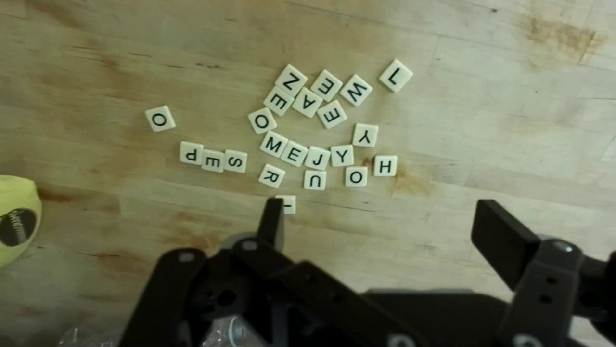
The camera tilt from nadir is 27°.
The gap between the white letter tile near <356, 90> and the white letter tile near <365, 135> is 0.7 in.
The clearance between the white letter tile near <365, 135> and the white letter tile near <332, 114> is 0.4 in.
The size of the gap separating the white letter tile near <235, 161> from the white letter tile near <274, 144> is 0.5 in.
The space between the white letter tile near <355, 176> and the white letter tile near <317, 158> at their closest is 0.7 in.
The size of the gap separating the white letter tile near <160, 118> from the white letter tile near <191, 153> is 0.5 in.
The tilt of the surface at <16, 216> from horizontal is 67°.
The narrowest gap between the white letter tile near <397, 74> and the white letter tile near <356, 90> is 0.3 in.
